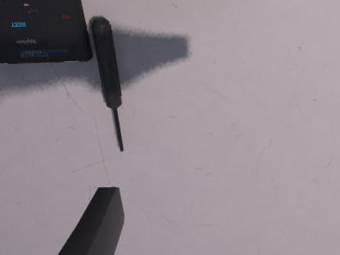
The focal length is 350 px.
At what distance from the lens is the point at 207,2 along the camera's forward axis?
243 mm

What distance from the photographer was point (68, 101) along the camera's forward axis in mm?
298

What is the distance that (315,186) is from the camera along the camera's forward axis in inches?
12.84

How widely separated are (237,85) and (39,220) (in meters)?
0.241

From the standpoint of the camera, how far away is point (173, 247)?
0.386 m

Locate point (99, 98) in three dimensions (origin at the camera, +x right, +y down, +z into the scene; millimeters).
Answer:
(-56, -23, 294)

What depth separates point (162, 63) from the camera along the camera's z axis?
0.892 ft

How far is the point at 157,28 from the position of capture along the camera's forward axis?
0.257 m

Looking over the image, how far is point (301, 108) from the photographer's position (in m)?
0.281

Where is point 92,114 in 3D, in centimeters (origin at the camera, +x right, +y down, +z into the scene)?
(-6.2, -1.1, 30.3)

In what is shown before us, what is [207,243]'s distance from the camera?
1.244 ft

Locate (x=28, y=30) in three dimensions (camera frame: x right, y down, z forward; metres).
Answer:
(-0.097, -0.067, 0.259)

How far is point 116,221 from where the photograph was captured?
0.344 ft
